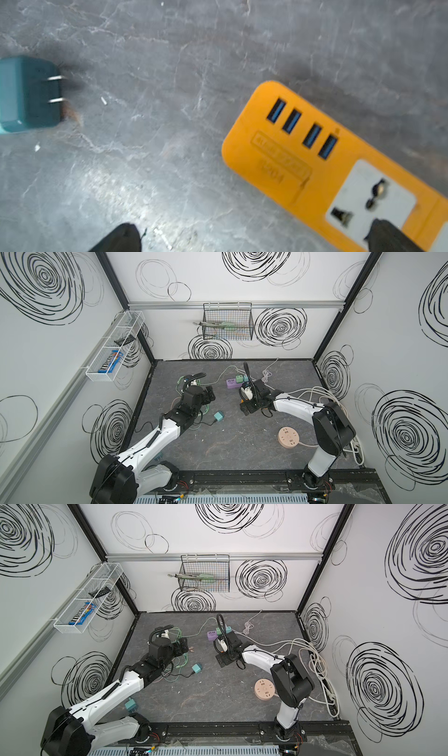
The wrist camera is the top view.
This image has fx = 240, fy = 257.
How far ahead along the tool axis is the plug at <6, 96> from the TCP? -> 6.2 cm.
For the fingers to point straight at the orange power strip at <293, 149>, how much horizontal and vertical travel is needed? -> Right by 2.2 cm, then up by 0.8 cm.
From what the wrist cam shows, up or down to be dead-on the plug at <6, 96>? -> Up.
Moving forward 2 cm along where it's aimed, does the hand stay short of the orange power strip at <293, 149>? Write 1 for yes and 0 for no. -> 1
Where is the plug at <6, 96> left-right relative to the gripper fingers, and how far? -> Left by 13.8 cm.
